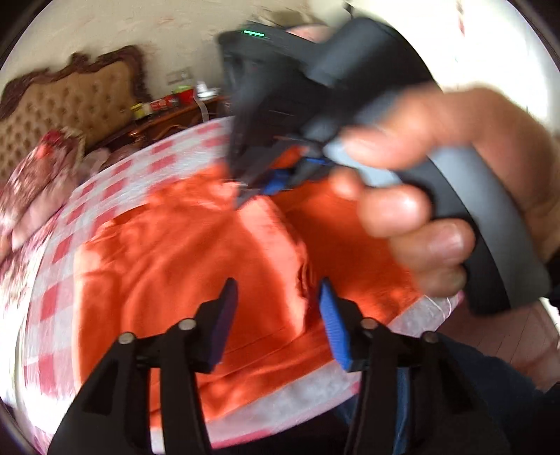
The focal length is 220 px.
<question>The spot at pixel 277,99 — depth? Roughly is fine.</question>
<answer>7 centimetres</answer>
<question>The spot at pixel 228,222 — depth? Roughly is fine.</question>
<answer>20 centimetres</answer>
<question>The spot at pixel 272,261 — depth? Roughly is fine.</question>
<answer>17 centimetres</answer>
